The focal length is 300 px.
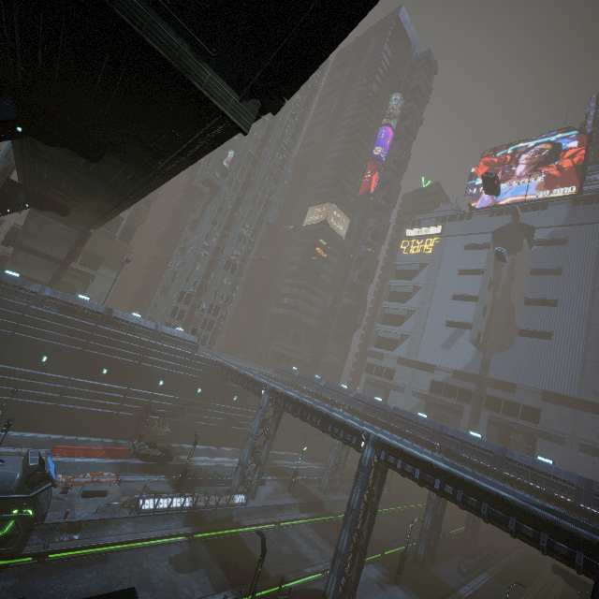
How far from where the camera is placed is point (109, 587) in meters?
18.2

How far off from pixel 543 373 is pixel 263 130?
224 ft

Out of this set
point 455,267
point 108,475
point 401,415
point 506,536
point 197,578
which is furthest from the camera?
point 455,267

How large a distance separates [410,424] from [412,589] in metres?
14.5

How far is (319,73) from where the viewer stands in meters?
73.2

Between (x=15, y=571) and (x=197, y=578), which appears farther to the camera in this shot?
(x=197, y=578)

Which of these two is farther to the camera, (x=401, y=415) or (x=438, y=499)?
(x=401, y=415)

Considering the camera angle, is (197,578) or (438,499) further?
(438,499)

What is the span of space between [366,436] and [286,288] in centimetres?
5648

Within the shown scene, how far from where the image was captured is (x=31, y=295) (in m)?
30.0

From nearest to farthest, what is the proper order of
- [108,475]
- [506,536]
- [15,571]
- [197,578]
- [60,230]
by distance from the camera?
[15,571]
[197,578]
[108,475]
[60,230]
[506,536]

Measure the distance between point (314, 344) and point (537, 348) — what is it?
44.5m

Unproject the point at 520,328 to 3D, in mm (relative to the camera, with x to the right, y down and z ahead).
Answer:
(39702, 5288, 53719)

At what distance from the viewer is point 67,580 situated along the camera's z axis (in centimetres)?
1767

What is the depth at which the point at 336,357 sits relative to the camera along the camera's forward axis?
257ft

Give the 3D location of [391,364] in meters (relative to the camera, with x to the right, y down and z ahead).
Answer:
(20.89, 14.74, 67.88)

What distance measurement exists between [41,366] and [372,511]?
34194 millimetres

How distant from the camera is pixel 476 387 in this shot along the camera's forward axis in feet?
182

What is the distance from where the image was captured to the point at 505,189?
65.0 metres

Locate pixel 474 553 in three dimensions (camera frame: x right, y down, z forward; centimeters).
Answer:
(2058, 2996, 3531)

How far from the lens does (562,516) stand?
16188mm

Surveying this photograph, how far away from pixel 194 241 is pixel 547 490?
59.9m

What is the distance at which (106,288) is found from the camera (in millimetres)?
50156
